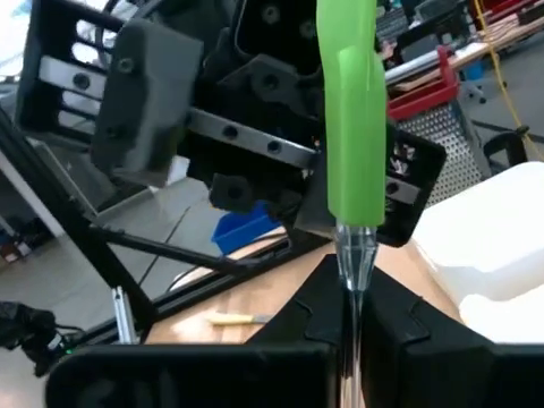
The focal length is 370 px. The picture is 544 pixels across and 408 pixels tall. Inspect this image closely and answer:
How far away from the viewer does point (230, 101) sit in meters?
0.165

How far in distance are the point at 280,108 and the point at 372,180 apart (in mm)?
100

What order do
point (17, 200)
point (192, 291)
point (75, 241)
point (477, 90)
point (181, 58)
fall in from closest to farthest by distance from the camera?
point (181, 58) < point (75, 241) < point (192, 291) < point (477, 90) < point (17, 200)

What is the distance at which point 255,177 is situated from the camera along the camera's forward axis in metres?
0.174

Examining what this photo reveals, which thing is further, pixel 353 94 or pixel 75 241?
pixel 75 241

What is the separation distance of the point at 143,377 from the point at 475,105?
4.079 meters

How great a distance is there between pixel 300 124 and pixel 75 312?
11.318ft

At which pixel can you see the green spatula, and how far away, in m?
(349, 113), 0.076 m

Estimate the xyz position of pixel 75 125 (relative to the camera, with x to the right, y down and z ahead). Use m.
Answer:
(-0.082, -0.033, 0.161)

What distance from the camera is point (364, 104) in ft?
0.249

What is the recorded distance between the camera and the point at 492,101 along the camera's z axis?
131.37 inches

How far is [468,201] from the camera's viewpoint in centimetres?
45.9

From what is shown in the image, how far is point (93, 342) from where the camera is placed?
0.812 metres

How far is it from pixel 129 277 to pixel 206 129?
0.668 meters

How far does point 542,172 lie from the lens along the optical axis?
0.436 meters

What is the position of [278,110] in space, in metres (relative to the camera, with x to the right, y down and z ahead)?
(0.003, -0.043, 0.168)

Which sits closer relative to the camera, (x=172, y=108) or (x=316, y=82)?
(x=172, y=108)

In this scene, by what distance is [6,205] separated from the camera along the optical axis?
482.3 centimetres
